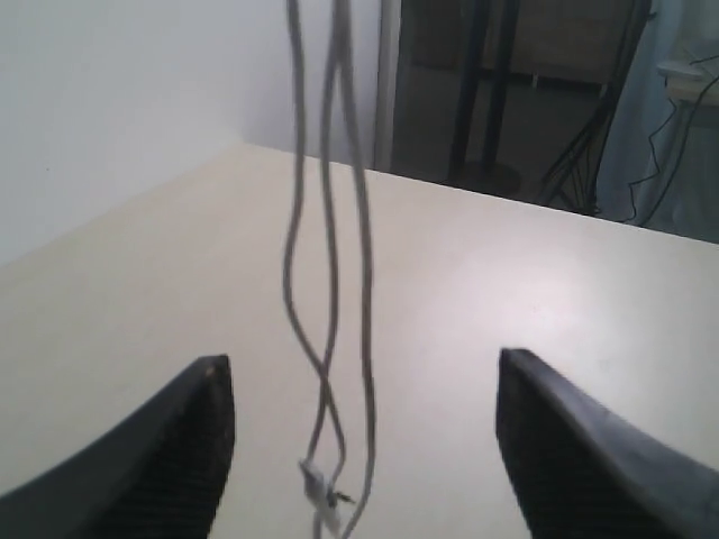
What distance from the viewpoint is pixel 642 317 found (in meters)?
0.534

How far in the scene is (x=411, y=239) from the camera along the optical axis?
650 millimetres

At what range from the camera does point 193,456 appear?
0.095 m

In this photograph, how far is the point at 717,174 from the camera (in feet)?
4.831

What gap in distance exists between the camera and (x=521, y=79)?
12.251ft

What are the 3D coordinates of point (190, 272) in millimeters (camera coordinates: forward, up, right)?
(583, -29, -176)

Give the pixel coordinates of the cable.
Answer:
[331,225]

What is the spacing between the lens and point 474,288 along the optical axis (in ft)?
1.863

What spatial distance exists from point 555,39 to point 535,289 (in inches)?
134.47

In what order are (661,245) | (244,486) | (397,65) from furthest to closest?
(397,65) → (661,245) → (244,486)

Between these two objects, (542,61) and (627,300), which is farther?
(542,61)

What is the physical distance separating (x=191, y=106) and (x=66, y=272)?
1.016ft

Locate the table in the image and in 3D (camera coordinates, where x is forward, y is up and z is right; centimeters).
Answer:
(506, 271), at (59.8, -2.9, 16.1)

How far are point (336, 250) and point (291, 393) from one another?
0.215 m

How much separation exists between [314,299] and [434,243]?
176 millimetres

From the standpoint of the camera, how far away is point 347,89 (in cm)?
115.5

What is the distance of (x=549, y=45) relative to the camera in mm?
3553

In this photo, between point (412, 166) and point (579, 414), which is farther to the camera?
point (412, 166)

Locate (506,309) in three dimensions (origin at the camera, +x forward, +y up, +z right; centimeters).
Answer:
(54.0, -6.3, 14.5)
